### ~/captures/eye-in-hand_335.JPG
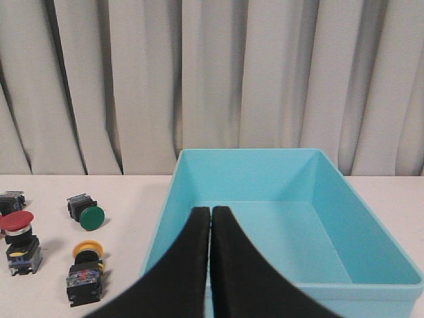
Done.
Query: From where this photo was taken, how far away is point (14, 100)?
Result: About 65.2 cm.
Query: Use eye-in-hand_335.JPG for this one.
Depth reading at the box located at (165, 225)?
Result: About 37.6 cm.
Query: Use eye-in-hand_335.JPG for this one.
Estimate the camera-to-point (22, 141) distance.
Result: About 69.3 cm.
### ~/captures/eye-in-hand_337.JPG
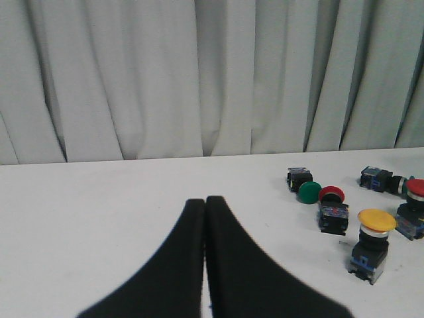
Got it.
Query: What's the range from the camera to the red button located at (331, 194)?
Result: About 50.6 cm.
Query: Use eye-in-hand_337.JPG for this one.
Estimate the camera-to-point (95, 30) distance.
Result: About 58.1 cm.
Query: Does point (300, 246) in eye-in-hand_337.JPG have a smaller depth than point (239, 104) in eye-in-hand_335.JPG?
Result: Yep.
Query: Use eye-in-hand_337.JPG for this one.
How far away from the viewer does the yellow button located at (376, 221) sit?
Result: About 38.2 cm.
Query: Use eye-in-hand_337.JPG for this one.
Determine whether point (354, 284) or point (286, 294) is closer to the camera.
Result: Point (286, 294).
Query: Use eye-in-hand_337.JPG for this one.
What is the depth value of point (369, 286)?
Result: About 40.3 cm.
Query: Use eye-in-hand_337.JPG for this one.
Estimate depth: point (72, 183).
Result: About 62.4 cm.
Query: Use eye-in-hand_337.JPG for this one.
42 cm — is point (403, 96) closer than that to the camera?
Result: Nope.
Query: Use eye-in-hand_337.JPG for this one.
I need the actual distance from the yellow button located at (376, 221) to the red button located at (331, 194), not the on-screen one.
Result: About 12.5 cm.
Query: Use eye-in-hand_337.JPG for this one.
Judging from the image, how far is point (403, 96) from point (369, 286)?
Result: About 43.1 cm.
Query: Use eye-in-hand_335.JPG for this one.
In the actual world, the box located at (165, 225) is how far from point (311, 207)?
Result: About 29.3 cm.
